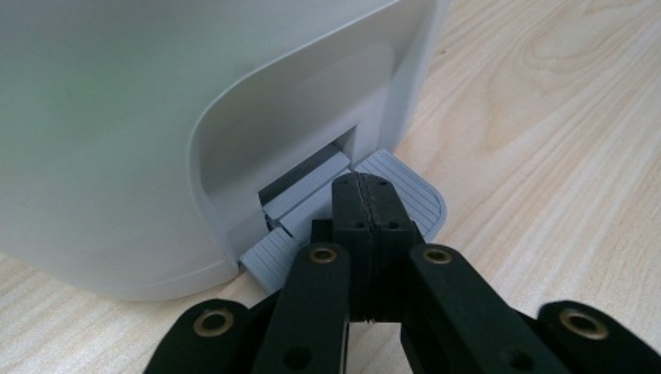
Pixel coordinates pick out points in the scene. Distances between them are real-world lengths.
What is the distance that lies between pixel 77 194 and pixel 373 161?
9.5cm

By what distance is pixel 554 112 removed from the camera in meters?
0.166

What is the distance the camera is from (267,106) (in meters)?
0.074

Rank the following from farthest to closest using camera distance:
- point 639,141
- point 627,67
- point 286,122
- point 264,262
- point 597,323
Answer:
1. point 627,67
2. point 639,141
3. point 264,262
4. point 286,122
5. point 597,323

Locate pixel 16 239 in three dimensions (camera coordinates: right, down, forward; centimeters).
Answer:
(-5.8, 1.0, 6.2)

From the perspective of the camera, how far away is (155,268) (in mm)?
84

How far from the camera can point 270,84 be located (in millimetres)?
67

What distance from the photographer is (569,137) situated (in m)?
0.156

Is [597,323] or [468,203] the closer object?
[597,323]

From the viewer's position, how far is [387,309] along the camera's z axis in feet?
0.253

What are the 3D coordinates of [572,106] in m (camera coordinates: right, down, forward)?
(0.122, -0.040, 0.169)

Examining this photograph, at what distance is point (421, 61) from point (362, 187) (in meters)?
0.044

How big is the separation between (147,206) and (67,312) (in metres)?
0.075

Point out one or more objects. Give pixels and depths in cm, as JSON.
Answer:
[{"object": "white pedal bin", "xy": [156, 117], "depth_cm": 5.1}]

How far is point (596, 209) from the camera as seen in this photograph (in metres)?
0.133

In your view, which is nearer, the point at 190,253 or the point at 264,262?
the point at 190,253

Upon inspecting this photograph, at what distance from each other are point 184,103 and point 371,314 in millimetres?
59

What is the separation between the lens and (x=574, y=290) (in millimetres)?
113
